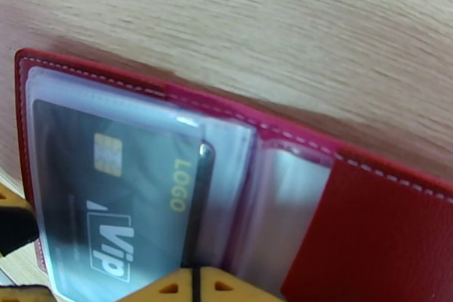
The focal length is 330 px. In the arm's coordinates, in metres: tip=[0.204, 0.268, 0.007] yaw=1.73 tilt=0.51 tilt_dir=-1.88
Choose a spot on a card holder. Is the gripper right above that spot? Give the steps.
Card holder: pixel (401, 239)
Going straight down, the gripper lands at: (209, 273)
Offset right in the picture ≈ 0.052 m
Offset up in the picture ≈ 0.026 m
Picture right, in the arm's axes = (cos(yaw), sin(yaw)) = (cos(1.73), sin(1.73)) = (-0.159, 0.987)
Picture up, in the arm's axes = (-sin(yaw), cos(yaw)) = (-0.987, -0.159)
Move = offset right · picture right + offset up · picture up = 0.052 · (-0.159, 0.987) + 0.026 · (-0.987, -0.159) = (-0.034, 0.047) m
Goal = tip + move = (0.204, 0.268) + (-0.034, 0.047) = (0.170, 0.315) m
Length of the move = √((-0.034)² + 0.047²) = 0.058 m
Lined up (within 0.02 m)? 0.058 ≥ 0.02, so no
